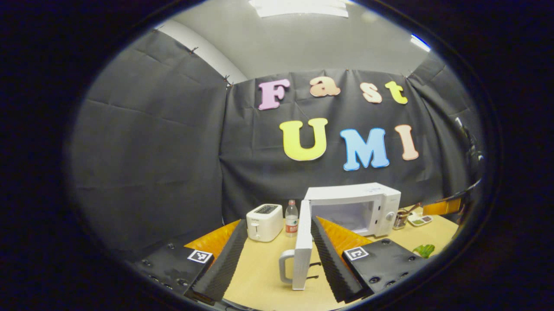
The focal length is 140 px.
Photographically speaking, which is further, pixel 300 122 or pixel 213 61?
pixel 213 61

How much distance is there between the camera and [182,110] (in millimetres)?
724

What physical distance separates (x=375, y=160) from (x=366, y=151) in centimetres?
10.6

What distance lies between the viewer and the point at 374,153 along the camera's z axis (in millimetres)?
812

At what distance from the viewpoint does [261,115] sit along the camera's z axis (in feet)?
3.55

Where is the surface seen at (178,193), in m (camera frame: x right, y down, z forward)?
(-0.583, 0.238, 0.639)

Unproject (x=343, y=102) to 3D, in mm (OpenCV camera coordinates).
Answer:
(532, -512, 944)

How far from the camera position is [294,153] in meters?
0.94

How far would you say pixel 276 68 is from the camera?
2277mm

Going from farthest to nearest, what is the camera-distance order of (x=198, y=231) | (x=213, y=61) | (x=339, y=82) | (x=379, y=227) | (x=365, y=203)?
1. (x=213, y=61)
2. (x=339, y=82)
3. (x=198, y=231)
4. (x=365, y=203)
5. (x=379, y=227)

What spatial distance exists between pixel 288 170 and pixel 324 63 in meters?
2.46

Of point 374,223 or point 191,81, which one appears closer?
point 374,223

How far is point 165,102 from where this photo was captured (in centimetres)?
58.8

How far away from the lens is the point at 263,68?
7.593ft

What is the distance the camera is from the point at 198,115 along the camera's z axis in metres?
0.86

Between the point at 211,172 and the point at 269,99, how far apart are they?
844 millimetres

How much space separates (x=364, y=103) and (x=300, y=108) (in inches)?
21.85

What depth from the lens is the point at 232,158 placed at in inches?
40.23

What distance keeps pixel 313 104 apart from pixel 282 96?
279mm

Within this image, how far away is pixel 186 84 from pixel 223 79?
0.54 meters

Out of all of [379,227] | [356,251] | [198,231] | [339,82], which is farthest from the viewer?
[339,82]

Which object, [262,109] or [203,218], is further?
[262,109]

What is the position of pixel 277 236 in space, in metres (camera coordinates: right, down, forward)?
(0.003, 0.484, 0.638)
